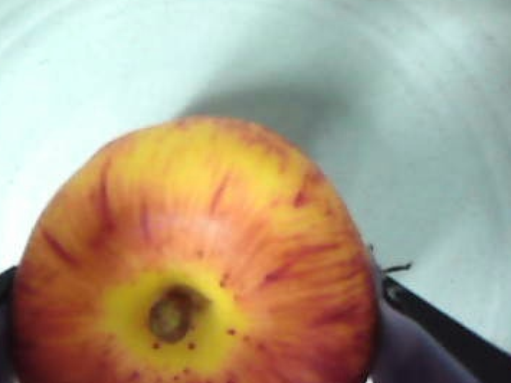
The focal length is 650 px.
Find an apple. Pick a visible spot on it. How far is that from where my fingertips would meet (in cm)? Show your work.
Where the fingertips would meet: at (196, 285), depth: about 13.4 cm
Apple: at (196, 303), depth: about 10.3 cm
Ahead = object depth - fingertip depth = 10.3 - 13.4 = -3.1 cm
Right of the fingertips: about 0.0 cm
Down from the fingertips: about -0.3 cm
Total distance = sqrt(ahead^2 + right^2 + down^2) = sqrt((-3.1)^2 + 0.0^2 + (-0.3)^2) = 3.1 cm
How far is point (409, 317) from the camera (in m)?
0.109
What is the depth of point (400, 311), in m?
0.112
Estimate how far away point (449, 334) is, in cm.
10.3
